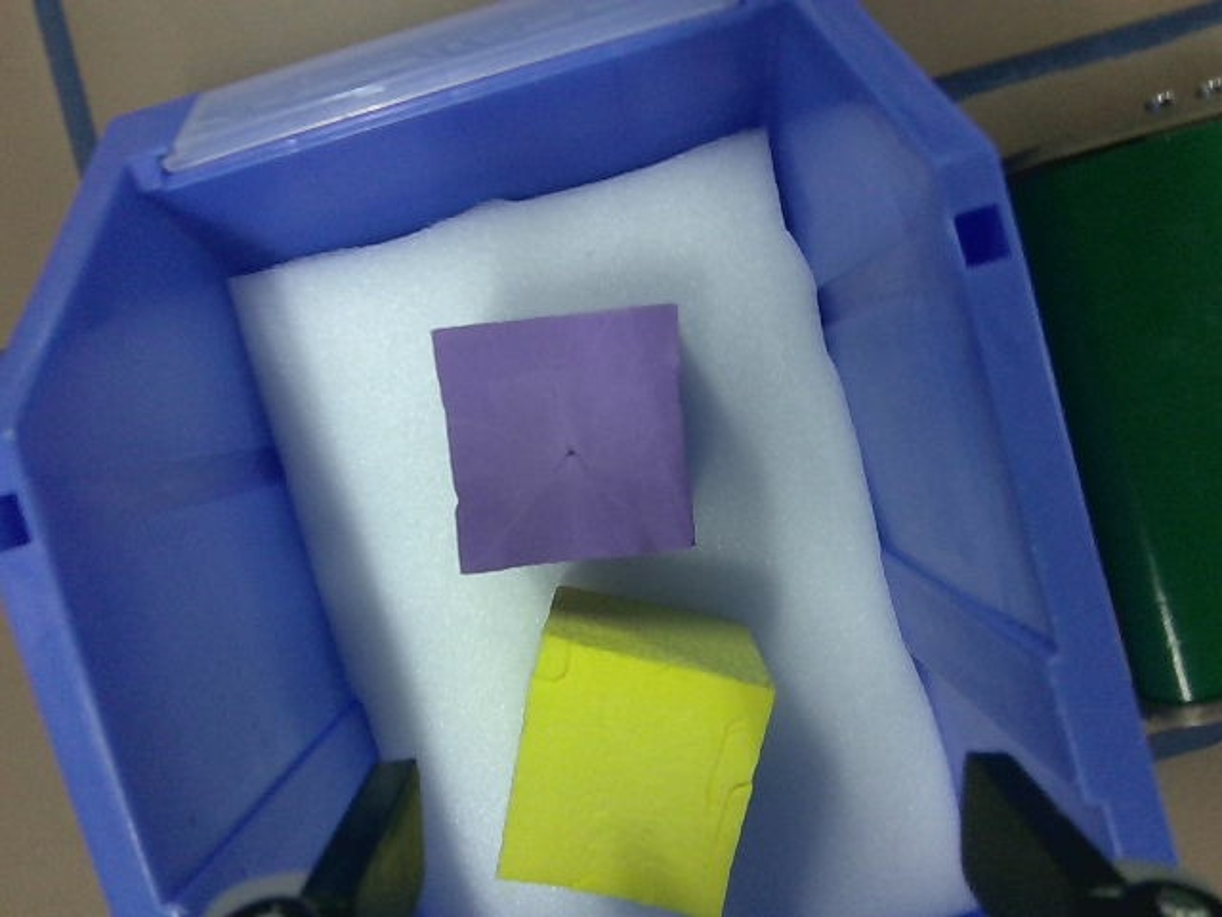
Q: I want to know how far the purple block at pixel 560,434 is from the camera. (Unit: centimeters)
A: approximately 20.8 cm
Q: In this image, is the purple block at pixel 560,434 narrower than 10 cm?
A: yes
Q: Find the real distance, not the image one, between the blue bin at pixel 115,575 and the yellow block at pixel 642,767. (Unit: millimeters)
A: approximately 125 mm
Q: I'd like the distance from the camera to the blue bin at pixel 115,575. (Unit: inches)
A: approximately 7.3 in
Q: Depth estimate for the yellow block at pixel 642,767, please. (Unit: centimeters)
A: approximately 21.3 cm
